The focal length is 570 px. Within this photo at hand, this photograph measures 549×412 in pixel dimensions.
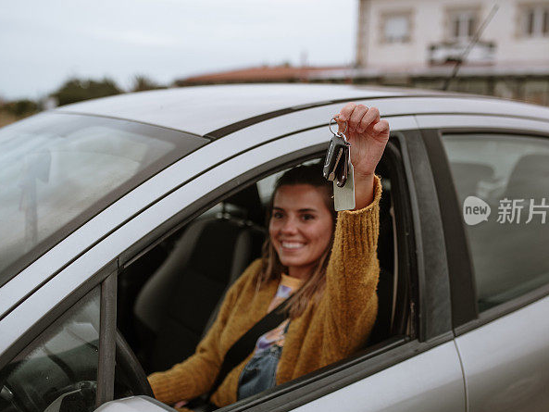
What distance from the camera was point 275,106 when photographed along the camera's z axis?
1.37m

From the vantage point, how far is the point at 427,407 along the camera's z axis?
1.21 meters

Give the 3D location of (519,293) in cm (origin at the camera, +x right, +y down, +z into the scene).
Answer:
(67, 24, 154)

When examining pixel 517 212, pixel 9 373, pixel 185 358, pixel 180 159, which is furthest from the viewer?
pixel 185 358

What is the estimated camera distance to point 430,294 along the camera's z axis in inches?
52.5

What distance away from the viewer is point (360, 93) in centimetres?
161

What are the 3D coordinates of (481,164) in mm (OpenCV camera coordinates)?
(724, -146, 1979)

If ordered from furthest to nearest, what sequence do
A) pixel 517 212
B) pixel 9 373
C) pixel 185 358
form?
pixel 185 358 → pixel 517 212 → pixel 9 373

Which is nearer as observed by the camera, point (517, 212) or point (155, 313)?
point (517, 212)

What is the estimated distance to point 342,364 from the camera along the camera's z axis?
126 cm

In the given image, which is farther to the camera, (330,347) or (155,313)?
(155,313)

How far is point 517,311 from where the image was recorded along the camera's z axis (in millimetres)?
1462

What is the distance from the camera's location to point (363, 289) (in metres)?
1.32

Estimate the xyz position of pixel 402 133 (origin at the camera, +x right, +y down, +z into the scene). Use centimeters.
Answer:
(31, -18, 138)

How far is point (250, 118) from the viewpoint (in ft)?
4.21

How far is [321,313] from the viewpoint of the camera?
1438mm

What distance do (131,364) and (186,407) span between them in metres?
0.73

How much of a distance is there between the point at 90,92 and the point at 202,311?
1790cm

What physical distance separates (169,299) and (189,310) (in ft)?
0.37

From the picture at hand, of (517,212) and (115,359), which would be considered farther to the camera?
(517,212)

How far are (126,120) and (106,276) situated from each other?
0.62 m

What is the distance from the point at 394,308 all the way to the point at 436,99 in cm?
58

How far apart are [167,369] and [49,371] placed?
3.73 feet
